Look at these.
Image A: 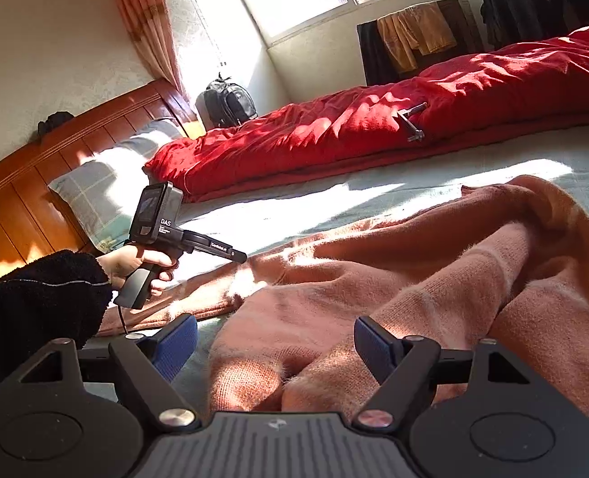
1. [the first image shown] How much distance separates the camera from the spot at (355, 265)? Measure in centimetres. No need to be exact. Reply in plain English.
Estimated at 39 cm.
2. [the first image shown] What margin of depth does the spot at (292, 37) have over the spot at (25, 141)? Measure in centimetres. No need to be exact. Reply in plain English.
128 cm more distance.
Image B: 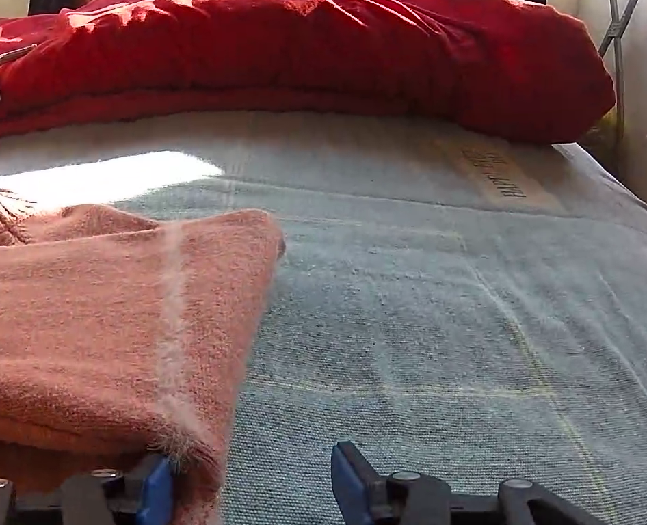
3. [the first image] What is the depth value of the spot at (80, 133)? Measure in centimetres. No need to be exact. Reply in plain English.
I'd estimate 118 cm.
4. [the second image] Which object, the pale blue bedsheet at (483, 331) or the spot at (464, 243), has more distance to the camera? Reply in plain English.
I think the spot at (464, 243).
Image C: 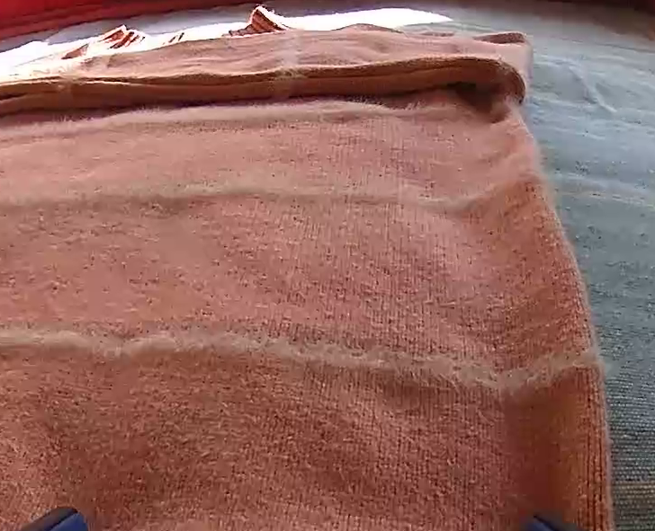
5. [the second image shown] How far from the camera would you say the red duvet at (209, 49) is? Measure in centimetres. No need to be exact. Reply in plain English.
About 50 cm.
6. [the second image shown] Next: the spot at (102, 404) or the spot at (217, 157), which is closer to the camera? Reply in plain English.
The spot at (102, 404) is closer to the camera.
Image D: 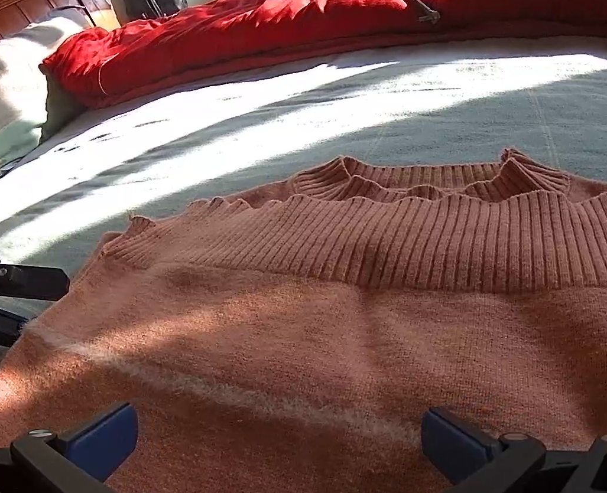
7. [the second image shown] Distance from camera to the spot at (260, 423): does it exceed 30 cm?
no
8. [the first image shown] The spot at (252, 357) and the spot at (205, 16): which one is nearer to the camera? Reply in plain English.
The spot at (252, 357) is nearer.
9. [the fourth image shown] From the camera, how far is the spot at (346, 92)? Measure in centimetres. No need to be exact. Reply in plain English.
I'd estimate 55 cm.
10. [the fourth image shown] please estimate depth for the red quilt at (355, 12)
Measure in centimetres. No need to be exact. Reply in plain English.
The depth is 72 cm.
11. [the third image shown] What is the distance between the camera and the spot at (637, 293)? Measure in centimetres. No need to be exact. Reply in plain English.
21 cm.
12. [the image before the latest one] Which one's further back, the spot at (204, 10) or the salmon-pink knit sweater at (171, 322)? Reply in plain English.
The more distant is the spot at (204, 10).
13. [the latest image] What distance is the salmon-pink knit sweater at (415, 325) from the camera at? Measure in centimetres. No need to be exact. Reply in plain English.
It's about 20 cm away.
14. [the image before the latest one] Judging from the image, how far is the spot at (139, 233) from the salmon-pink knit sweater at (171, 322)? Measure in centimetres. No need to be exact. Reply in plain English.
They're about 6 cm apart.
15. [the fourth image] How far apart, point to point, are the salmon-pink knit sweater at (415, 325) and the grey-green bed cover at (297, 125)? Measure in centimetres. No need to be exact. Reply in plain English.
Close to 36 cm.
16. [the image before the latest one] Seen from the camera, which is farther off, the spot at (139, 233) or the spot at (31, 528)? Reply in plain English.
The farther one is the spot at (139, 233).
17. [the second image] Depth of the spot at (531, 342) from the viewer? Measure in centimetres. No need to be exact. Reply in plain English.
Roughly 25 cm.
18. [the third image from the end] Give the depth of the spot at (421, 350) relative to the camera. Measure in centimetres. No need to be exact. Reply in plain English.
I'd say 24 cm.
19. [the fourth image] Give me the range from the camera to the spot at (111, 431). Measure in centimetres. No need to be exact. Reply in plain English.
10 cm from the camera.
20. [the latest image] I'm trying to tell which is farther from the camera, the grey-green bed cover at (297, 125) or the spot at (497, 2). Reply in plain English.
It would be the spot at (497, 2).
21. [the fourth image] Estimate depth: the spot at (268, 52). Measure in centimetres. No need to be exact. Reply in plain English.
Roughly 82 cm from the viewpoint.
